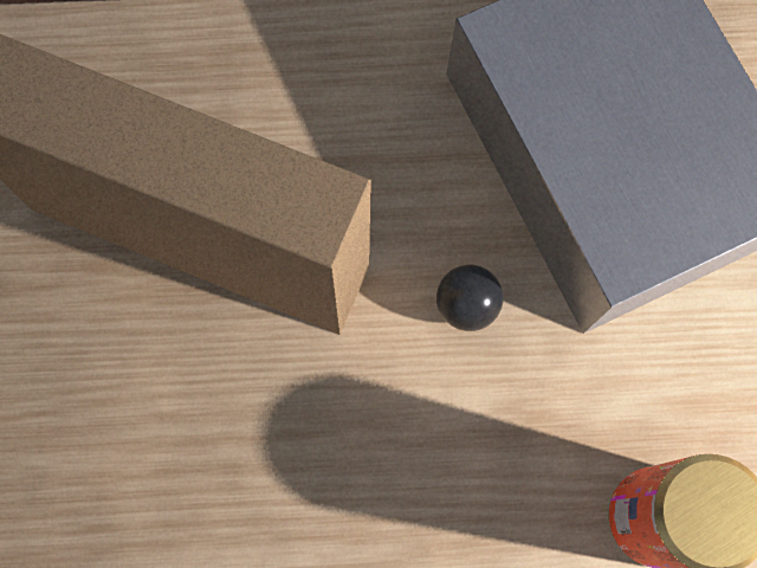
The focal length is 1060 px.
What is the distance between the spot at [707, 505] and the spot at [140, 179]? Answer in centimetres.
approx. 35.8 centimetres
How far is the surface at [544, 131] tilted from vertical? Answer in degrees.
approx. 90 degrees
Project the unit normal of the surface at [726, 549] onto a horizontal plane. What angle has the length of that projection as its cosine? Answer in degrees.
approx. 90 degrees
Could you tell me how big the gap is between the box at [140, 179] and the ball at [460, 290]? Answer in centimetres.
approx. 5.0 centimetres
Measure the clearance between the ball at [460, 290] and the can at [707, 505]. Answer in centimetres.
approx. 13.5 centimetres
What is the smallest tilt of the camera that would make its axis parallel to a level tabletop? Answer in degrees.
approx. 77 degrees
